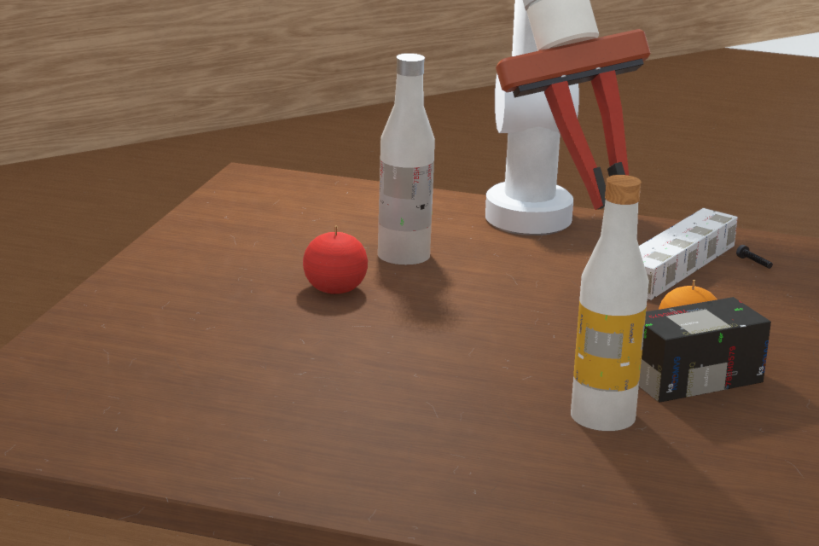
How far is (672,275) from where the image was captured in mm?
1816

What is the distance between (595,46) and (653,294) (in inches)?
14.54

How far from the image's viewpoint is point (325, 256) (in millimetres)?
1737

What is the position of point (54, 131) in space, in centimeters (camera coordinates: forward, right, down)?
(478.5, -102.8, -40.8)

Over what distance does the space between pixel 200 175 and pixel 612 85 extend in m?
3.286

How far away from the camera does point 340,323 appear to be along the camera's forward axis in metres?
1.703

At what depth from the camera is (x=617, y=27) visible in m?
5.872

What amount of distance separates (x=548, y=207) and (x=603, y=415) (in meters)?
0.487

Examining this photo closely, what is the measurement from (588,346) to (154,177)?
3323 mm

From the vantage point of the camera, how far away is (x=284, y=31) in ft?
16.750

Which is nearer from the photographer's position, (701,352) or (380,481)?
(380,481)

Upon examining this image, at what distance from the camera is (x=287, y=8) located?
5.081 m

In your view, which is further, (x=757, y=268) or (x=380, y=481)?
(x=757, y=268)

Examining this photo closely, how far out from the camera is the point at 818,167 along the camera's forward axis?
4947 mm

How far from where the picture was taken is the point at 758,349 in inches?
62.59

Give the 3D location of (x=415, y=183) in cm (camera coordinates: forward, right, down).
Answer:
(182.0, 0.6, -9.8)

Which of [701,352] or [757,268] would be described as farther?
[757,268]
